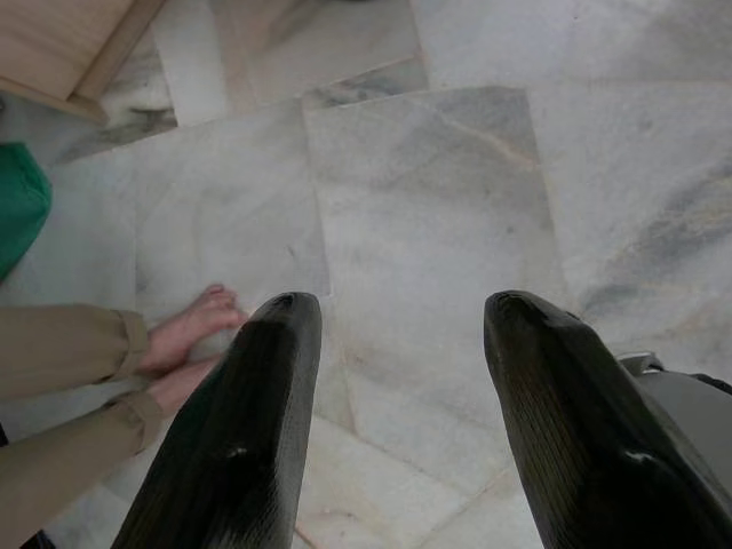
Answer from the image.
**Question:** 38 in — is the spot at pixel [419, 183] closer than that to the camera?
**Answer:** Yes.

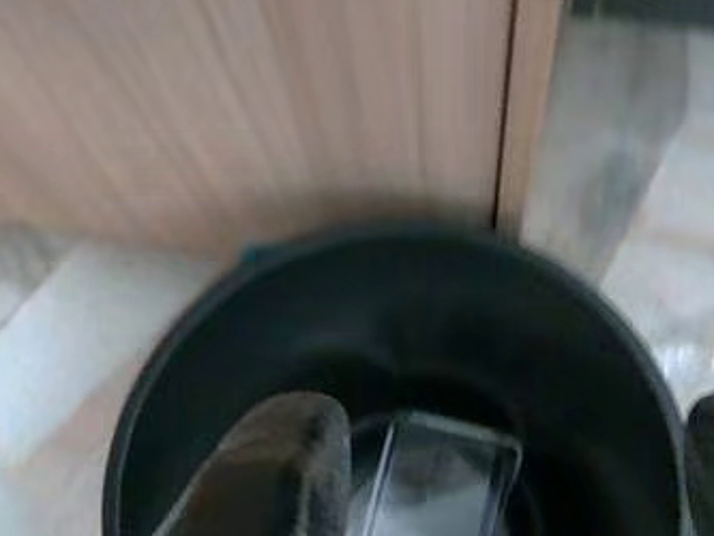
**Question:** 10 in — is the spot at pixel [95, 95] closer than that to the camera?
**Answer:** No.

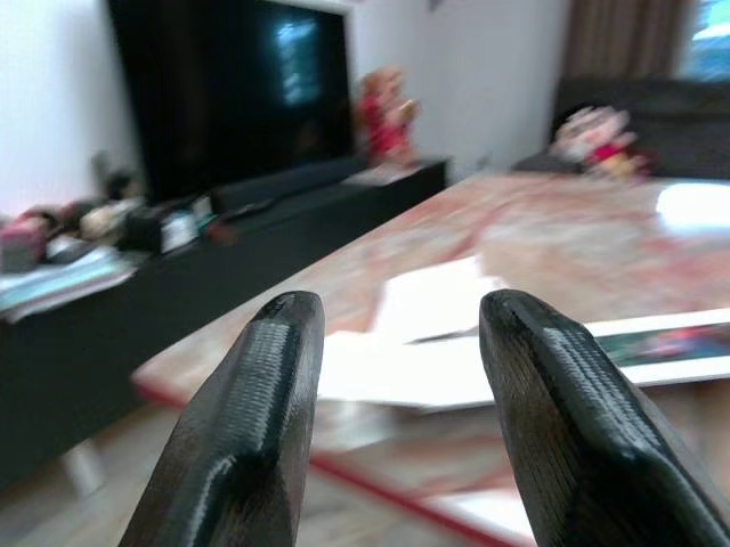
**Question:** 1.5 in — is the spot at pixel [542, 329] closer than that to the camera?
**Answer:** No.

